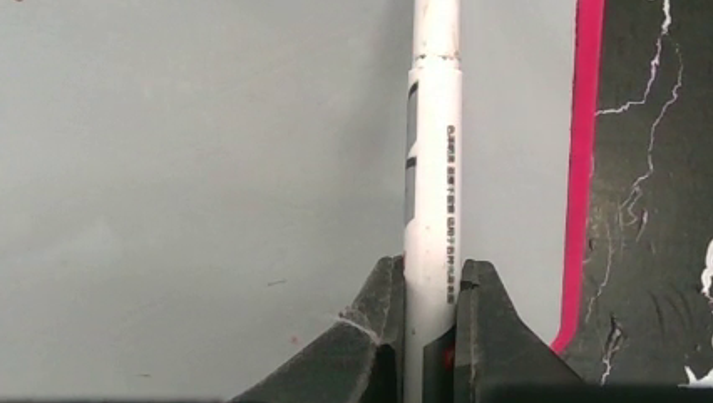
How far off is the point at (551, 47) from whoever took this picture?

about 15.6 centimetres

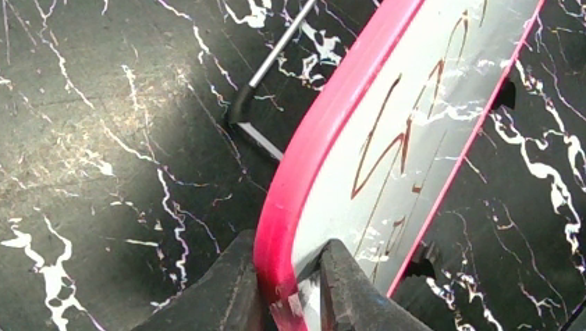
How far off is the point at (73, 185) from whoever took this picture?

about 31.8 centimetres

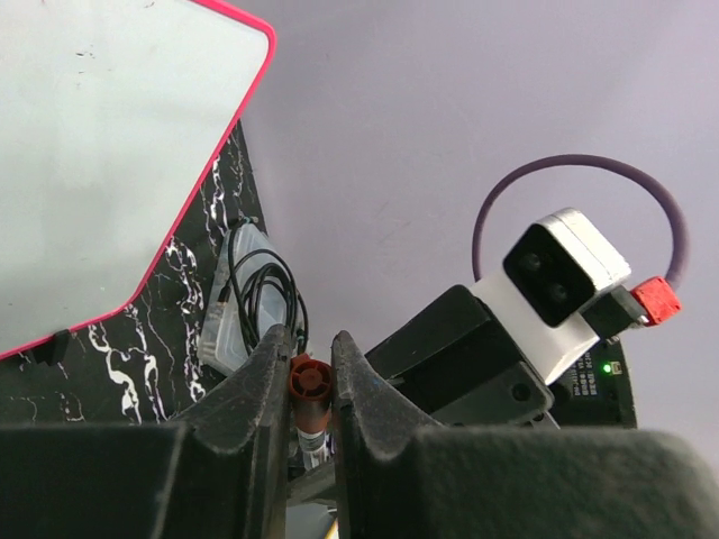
How far off is the point at (14, 131) from whoever took this picture?

about 20.8 centimetres

